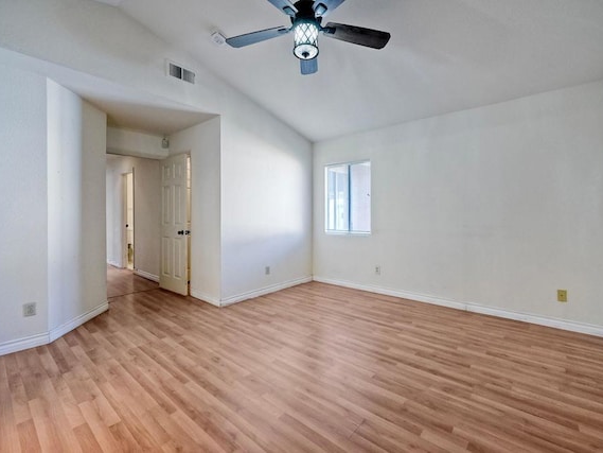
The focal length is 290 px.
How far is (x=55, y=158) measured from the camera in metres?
2.78

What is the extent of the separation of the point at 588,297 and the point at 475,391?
1.84 metres

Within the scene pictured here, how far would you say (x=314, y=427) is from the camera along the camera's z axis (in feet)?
5.18

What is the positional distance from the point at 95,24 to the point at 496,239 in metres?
4.46

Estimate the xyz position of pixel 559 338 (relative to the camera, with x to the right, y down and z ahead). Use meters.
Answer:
(2.34, 1.02, 2.58)

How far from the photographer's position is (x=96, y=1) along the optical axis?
2.66 m

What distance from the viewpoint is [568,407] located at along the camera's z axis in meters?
1.67

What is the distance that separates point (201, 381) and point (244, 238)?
2.12 m

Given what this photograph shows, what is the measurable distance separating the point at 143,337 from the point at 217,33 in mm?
2983

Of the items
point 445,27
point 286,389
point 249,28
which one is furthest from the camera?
point 249,28

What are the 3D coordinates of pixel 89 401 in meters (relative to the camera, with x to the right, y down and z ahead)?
(-1.30, 1.08, 1.84)

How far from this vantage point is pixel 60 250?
2876mm

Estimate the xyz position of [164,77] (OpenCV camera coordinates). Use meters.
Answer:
(-1.45, -1.57, 3.15)

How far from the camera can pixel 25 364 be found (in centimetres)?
232

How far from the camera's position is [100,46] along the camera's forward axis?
267cm

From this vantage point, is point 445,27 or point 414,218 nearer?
point 445,27

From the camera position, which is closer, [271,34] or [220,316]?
[271,34]

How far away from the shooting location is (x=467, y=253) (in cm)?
337

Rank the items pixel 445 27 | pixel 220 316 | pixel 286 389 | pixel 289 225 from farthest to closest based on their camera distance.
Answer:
pixel 289 225
pixel 220 316
pixel 445 27
pixel 286 389

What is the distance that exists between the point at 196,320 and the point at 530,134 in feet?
13.2

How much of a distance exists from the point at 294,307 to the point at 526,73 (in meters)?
3.38

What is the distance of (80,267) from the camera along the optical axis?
3.17m

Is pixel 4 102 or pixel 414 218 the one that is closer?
pixel 4 102
